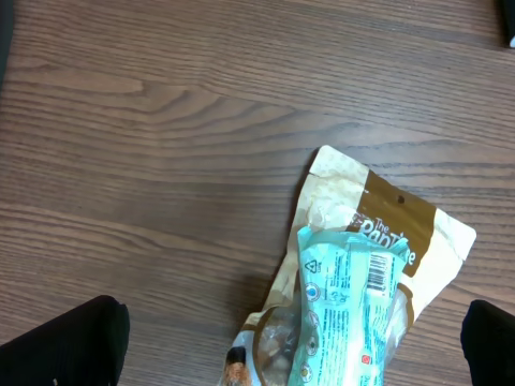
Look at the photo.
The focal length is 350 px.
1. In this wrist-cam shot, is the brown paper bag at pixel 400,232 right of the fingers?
yes
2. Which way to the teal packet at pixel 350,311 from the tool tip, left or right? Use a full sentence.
In this image, the teal packet at pixel 350,311 sits on the gripper's right.
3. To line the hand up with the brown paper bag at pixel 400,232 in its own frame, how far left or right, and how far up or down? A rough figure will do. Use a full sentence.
To center the brown paper bag at pixel 400,232 on the tool axis, the gripper moves 0.09 m right and 0.07 m down.
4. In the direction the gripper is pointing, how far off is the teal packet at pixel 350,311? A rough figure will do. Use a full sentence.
Along where the gripper points, the separation between its tips and the teal packet at pixel 350,311 is 0.11 m.
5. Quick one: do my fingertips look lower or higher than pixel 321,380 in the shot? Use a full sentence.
In the shot, the fingertips appear higher than pixel 321,380.
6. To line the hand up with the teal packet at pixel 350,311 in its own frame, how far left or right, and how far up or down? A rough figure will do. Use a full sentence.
The alignment correction needed for the teal packet at pixel 350,311 in the tool frame is 0.04 m right and 0.10 m down.
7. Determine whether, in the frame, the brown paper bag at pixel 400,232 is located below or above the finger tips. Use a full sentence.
The brown paper bag at pixel 400,232 appears above the finger tips in the frame.
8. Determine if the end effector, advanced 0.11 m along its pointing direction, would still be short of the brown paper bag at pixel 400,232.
yes
